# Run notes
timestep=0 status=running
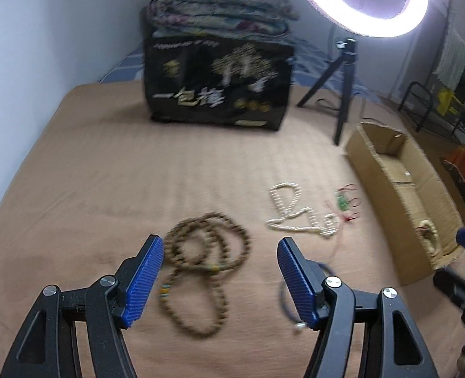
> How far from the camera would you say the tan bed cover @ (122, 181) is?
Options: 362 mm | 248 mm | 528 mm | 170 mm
248 mm
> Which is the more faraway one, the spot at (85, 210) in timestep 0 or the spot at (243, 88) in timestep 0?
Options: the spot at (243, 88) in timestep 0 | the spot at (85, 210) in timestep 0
the spot at (243, 88) in timestep 0
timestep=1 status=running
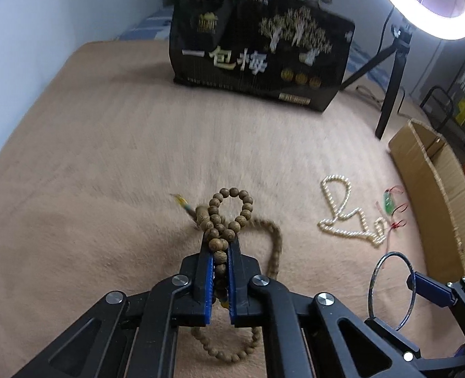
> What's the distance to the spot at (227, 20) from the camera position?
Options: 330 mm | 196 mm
196 mm
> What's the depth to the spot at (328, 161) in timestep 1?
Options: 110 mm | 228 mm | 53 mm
228 mm
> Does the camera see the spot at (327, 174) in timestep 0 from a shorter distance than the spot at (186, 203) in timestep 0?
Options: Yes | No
No
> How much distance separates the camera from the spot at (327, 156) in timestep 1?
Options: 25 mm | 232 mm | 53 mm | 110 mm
232 mm
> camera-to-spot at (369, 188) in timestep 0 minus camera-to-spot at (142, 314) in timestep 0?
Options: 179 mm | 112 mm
112 mm
